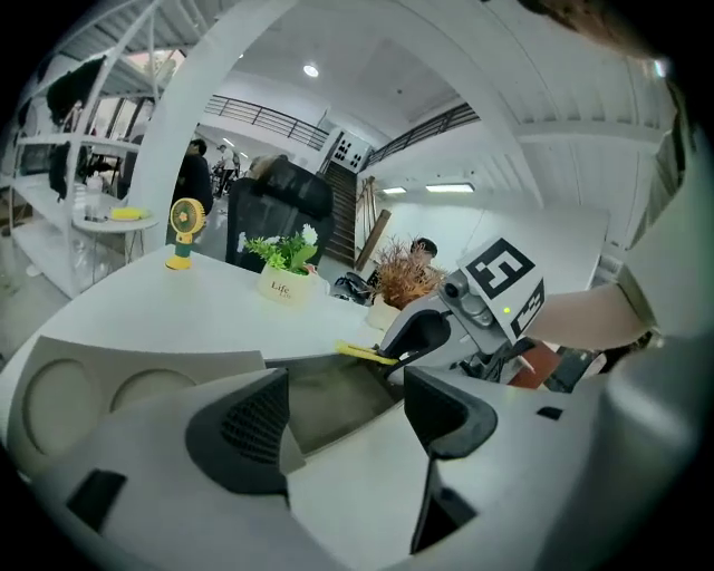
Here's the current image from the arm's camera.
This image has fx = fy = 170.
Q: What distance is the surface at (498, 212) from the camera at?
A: About 2170 millimetres.
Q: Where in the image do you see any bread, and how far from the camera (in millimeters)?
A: I can't see the bread here.
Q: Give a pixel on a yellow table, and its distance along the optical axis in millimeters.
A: This photo doesn't show any yellow table.
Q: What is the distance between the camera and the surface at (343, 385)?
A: About 234 millimetres.
